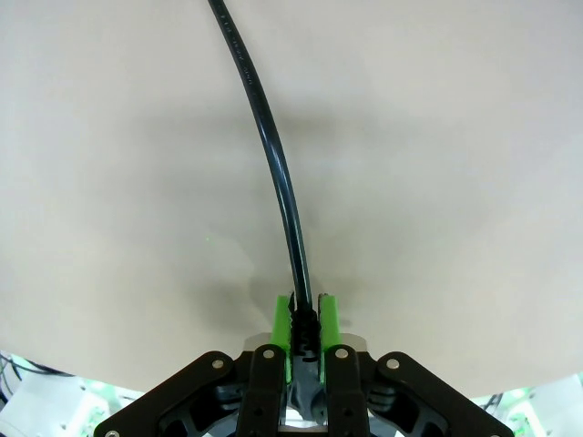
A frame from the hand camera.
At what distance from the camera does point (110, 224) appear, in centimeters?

17.7 centimeters

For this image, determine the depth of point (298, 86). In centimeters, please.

15.2 centimeters

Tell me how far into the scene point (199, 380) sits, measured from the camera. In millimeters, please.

90 millimeters

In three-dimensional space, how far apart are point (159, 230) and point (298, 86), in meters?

0.109 meters

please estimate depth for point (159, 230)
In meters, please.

0.177 meters

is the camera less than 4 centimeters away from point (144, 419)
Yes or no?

no

